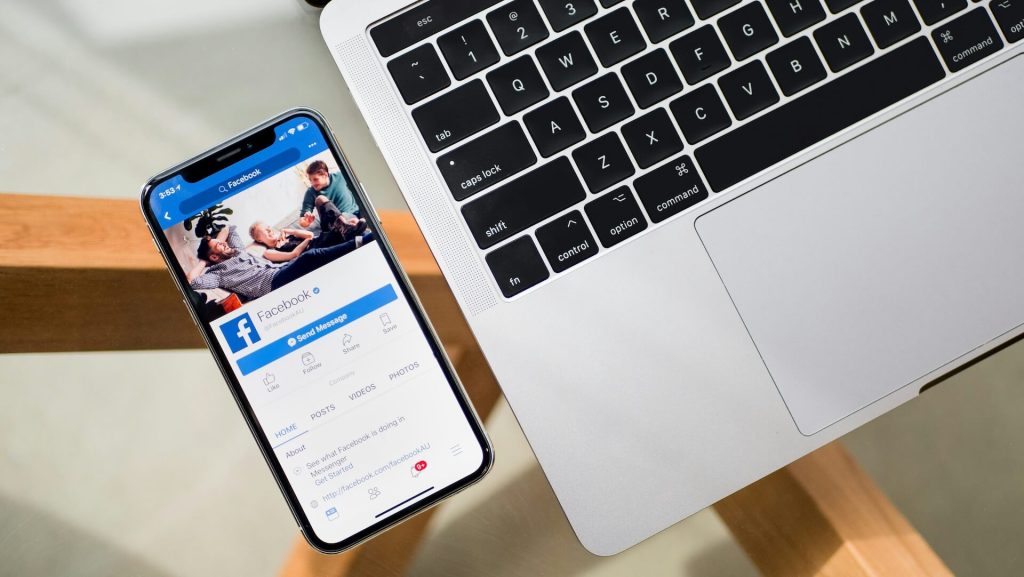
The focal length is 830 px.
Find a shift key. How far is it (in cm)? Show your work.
Location: (523, 202)
Edges: (469, 229), (577, 176)
Apparent size = sqrt((577 - 469)^2 + (229 - 176)^2) = 120 px
Physical size: about 4.0 cm
Distance from the camera = focal length * physical size / apparent size = 830 * 4.0 / 120 = 27.7 cm
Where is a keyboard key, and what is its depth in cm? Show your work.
Location: (818, 113)
Edges: (704, 172), (937, 55)
Apparent size = sqrt((937 - 704)^2 + (172 - 55)^2) = 261 px
Physical size: about 9.0 cm
Distance from the camera = focal length * physical size / apparent size = 830 * 9.0 / 261 = 28.6 cm
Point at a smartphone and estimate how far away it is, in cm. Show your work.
Location: (316, 330)
Edges: (221, 146), (412, 514)
Apparent size = sqrt((412 - 221)^2 + (514 - 146)^2) = 415 px
Physical size: about 14.9 cm
Distance from the camera = focal length * physical size / apparent size = 830 * 14.9 / 415 = 29.8 cm
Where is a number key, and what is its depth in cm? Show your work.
Location: (468, 49)
Edges: (441, 52), (494, 45)
Apparent size = sqrt((494 - 441)^2 + (52 - 45)^2) = 53 px
Physical size: about 1.8 cm
Distance from the camera = focal length * physical size / apparent size = 830 * 1.8 / 53 = 28.2 cm
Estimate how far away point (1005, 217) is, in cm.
29.2
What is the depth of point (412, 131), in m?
0.279
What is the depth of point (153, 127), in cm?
37.7
